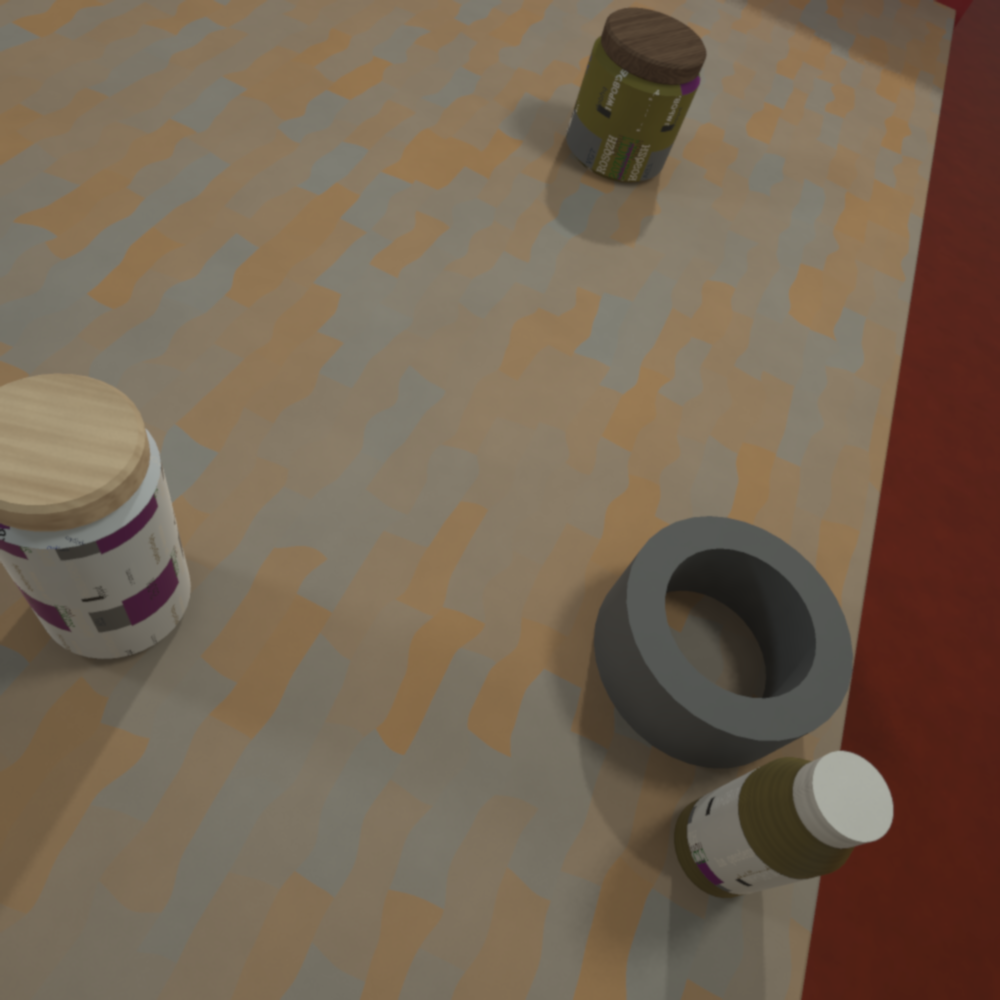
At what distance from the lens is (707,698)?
1.116 ft

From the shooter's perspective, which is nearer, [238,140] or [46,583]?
[46,583]

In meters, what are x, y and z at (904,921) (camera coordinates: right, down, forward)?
(0.548, 0.571, 1.054)

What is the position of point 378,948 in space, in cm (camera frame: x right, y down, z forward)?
(-4.8, 17.6, 30.5)

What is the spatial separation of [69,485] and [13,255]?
284mm

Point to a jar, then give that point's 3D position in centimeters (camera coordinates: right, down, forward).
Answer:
(88, 516), at (-13.3, 0.5, 25.2)

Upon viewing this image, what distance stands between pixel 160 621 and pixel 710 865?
25.4 cm

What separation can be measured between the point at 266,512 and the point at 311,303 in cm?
15.3

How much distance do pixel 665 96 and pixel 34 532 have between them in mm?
506

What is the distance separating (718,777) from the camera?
37.3 cm

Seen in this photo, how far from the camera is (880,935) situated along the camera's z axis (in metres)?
1.037

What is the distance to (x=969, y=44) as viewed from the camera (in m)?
2.786

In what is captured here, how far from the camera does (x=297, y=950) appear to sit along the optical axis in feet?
0.979

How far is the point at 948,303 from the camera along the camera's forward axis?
187.4 centimetres

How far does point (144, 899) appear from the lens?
29.7cm

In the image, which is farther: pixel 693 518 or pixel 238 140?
pixel 238 140

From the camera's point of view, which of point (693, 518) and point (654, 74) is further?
point (654, 74)

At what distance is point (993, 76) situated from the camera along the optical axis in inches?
105.40
